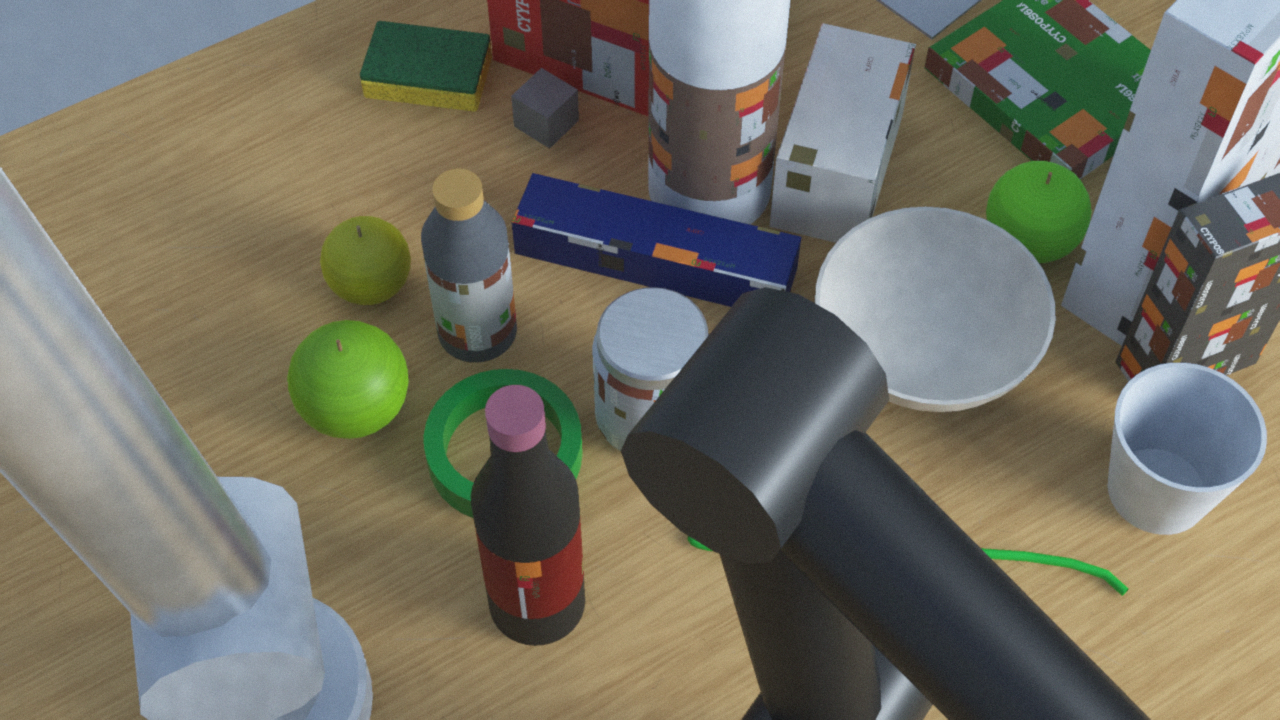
Prompt: Depth of the box at (1045,77) from the viewer in meters?
Response: 1.299 meters

Prompt: Estimate the camera's range to point (1097,552). Answer in meters.
Response: 1.121 meters

Prompt: Depth ordering question: the sponge at (426,65) in front of point (64,578) relative to the camera? Return a boolean.
Response: false

Prompt: the camera and point (1102,579) less than 0.49 meters apart? Return a boolean.
Response: false

Prompt: I'm wondering how far the box at (1045,77) is from point (1097,552). Answer in meters.
Response: 0.373 meters

